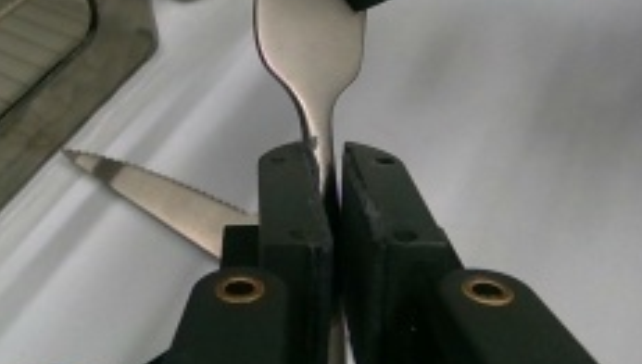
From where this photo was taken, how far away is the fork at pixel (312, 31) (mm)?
Roughly 97 mm
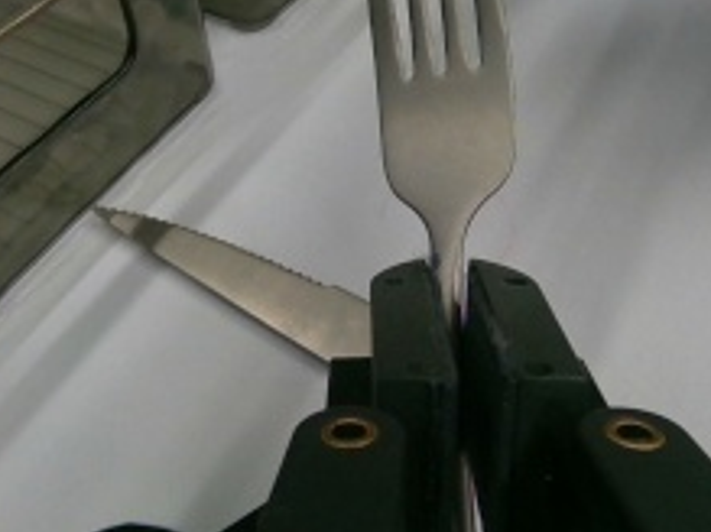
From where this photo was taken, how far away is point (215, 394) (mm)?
Roughly 175 mm
